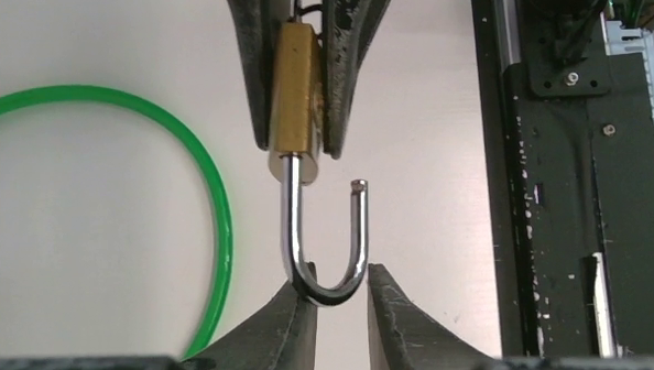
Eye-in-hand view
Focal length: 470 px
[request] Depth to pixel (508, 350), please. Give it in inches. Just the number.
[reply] 14.4
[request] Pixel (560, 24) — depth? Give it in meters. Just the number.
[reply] 0.405
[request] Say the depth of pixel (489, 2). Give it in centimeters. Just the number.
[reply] 42.5
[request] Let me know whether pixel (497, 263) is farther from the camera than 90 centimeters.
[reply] No
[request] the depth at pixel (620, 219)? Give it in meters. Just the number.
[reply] 0.377
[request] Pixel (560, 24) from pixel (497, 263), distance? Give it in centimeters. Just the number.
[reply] 21.2
